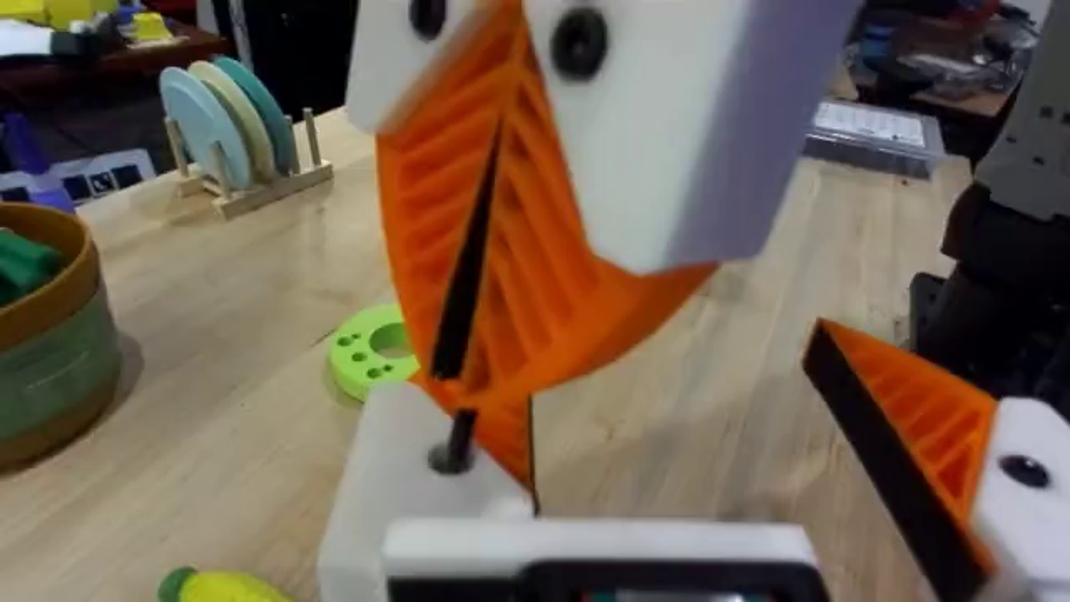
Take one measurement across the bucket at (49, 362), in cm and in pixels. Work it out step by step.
Actual span ~ 13.8 cm
Edges: (61, 213), (61, 447)
Span in pixels = 447 - 213 = 234 px
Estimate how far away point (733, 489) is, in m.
0.352
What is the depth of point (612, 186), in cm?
10.0
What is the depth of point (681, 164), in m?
0.091
